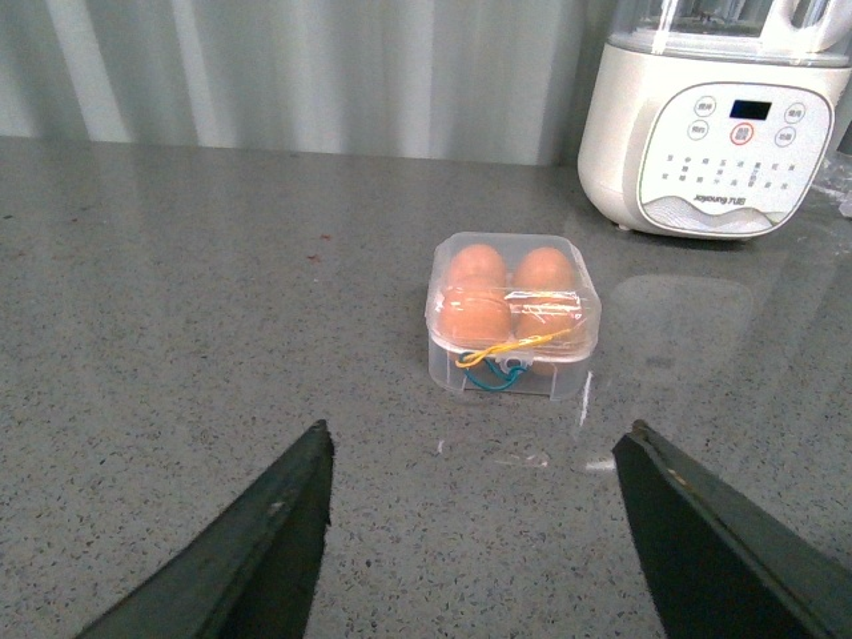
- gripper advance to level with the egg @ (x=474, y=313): 18.0 centimeters
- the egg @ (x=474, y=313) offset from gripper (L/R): 1.8 centimeters to the right
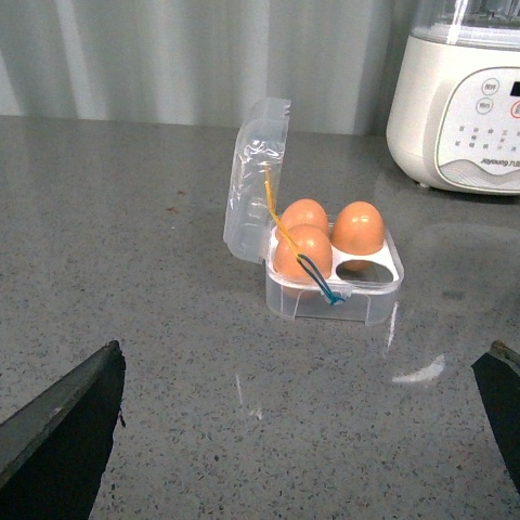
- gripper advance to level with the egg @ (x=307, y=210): 23.5 centimeters
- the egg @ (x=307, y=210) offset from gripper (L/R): 2.7 centimeters to the right
